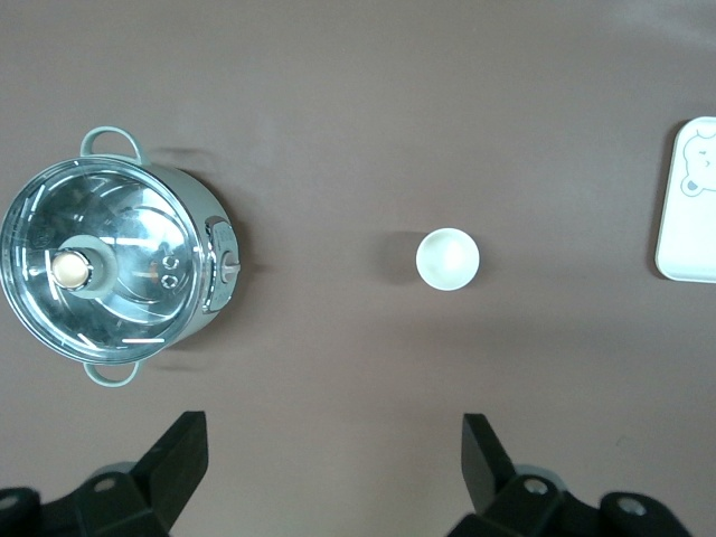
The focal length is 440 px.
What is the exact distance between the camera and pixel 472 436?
0.14 metres

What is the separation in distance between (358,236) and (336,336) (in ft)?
0.49

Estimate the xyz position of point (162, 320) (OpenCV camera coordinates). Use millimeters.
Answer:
(-259, 61, 563)

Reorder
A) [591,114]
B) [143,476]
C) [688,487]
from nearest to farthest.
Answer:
[143,476], [591,114], [688,487]

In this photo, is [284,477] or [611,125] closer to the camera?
[611,125]

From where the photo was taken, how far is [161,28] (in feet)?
1.92

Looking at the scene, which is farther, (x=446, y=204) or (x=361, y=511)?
(x=361, y=511)

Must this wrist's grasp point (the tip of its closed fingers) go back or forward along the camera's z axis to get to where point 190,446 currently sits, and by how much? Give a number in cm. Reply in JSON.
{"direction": "back", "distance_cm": 2.8}

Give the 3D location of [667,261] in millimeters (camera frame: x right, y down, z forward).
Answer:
(428, -17, 601)

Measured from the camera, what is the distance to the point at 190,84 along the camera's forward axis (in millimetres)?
595

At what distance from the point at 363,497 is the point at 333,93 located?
60.1 cm

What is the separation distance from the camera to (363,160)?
60.3 centimetres

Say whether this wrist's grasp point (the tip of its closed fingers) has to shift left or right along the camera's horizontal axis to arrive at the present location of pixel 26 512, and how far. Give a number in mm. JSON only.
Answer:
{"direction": "left", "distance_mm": 64}

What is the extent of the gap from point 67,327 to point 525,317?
23.77 inches

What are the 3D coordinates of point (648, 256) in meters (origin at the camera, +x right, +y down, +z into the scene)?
(0.406, -0.024, 0.609)

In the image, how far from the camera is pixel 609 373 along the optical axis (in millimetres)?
633

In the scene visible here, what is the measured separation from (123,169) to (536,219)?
52.8 centimetres

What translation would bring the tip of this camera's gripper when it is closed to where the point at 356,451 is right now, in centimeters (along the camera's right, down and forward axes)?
(0.2, 21.0, 49.6)

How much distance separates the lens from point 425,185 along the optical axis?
0.60 meters

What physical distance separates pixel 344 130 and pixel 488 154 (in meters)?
0.20

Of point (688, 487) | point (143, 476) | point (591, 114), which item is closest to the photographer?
point (143, 476)

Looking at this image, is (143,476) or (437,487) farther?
(437,487)

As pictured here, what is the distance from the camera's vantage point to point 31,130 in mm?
609

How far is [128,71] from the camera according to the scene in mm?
595

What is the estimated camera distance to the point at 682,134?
58.1cm

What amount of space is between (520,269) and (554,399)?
20.4 cm

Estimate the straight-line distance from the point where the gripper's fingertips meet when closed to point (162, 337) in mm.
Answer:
426
